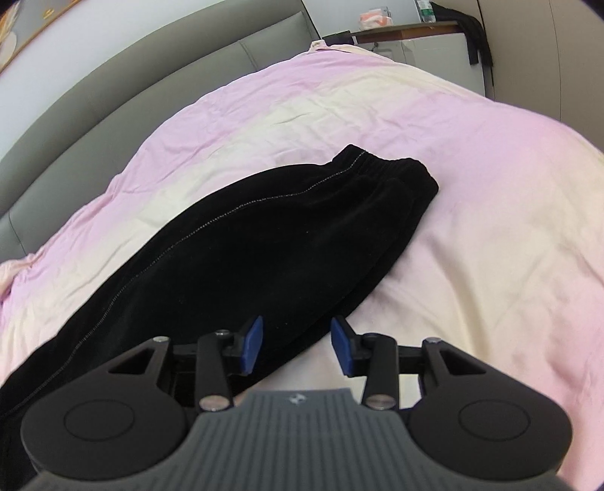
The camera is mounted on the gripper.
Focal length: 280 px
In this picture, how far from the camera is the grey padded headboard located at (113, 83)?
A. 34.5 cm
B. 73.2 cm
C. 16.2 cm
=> B. 73.2 cm
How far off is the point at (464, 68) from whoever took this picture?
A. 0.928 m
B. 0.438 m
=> A. 0.928 m
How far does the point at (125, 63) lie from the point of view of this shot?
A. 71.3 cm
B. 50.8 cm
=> A. 71.3 cm
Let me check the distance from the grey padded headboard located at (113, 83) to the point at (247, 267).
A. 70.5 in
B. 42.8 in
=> B. 42.8 in
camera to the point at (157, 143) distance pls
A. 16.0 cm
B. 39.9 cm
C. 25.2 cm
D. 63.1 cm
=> D. 63.1 cm
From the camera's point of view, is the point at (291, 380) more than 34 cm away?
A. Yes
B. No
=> B. No
